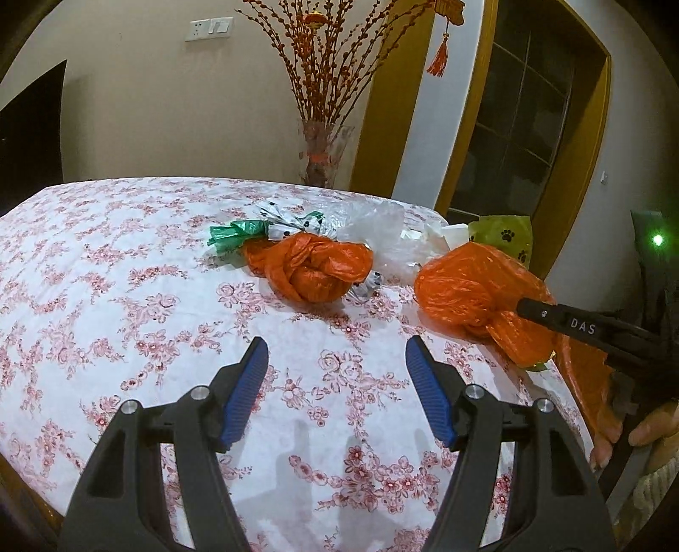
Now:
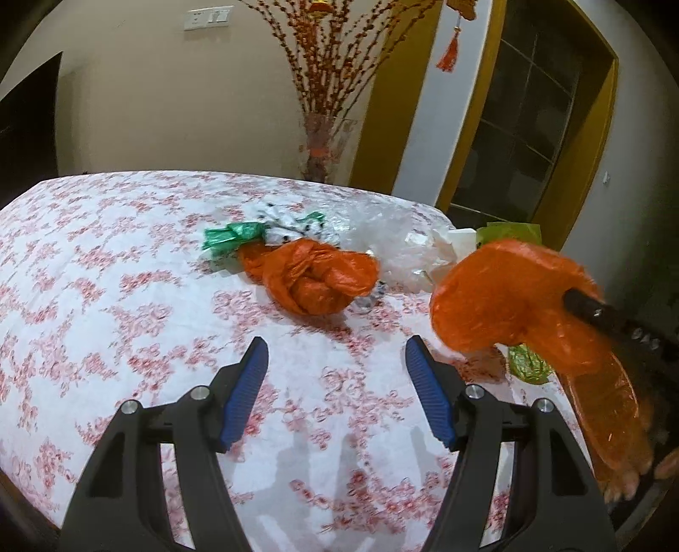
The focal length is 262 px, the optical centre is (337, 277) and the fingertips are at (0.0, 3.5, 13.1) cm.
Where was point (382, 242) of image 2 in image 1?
[378, 237]
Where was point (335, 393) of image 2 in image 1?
[332, 374]
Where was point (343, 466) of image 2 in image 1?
[340, 442]
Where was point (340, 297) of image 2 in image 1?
[338, 284]
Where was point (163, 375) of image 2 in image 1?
[169, 357]
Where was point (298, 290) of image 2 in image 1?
[298, 278]
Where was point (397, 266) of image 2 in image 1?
[393, 259]
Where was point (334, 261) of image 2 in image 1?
[331, 251]
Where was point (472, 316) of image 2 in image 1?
[462, 299]
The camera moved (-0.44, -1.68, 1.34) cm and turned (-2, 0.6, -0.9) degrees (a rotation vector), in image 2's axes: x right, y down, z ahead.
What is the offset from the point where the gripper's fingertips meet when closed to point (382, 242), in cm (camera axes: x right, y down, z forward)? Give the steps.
Same point in image 1: (378, 237)
Lens distortion: small
Corrected for the turn = (378, 237) rotated by (2, -0.6, 0.9) degrees = (376, 228)
Disparity in y = 228 - 242 = -14 px
Pixels from centre = 228 - 277 = -49 px
Depth = (focal length * move down - pixels from centre * move ahead) / disparity = (262 * (-1.68) - (-49) * 1.34) / (-14) = (-440.16 - (-65.66)) / (-14) = -374.5 / (-14) = 26.8 cm
Right of the camera = (x - centre x) * depth / focal length = (382 - 337) * 26.8 / 262 = 4.6 cm
Down from the camera = (y - centre y) * depth / focal length = (242 - 277) * 26.8 / 262 = -3.6 cm
Offset = (right, down, depth) - fingertips = (4.6, -3.6, 26.8) - (0.0, 3.5, 13.1) = (4.6, -7.1, 13.7) cm
Between the fingers? no
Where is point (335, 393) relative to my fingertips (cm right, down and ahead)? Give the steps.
Same point in image 1: (332, 374)
Lens distortion: too large to triangulate
Depth ~ 16.8 cm
Right of the camera ~ -0.2 cm
Down from the camera ~ 8.0 cm
Offset = (right, down, depth) - fingertips = (-0.2, 8.0, 16.8) - (0.0, 3.5, 13.1) = (-0.2, 4.5, 3.7) cm
Between the fingers? no
